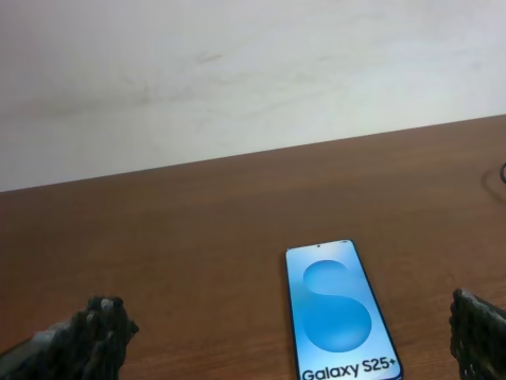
Give the horizontal offset in the image from the fingertips to the phone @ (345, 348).
A) right by 4.2 cm
B) left by 4.2 cm
Answer: A
How far is it, along the gripper's heading, from the fingertips to the phone?
A) 22.9 cm
B) 11.6 cm
C) 5.9 cm
D) 44.9 cm
Answer: B
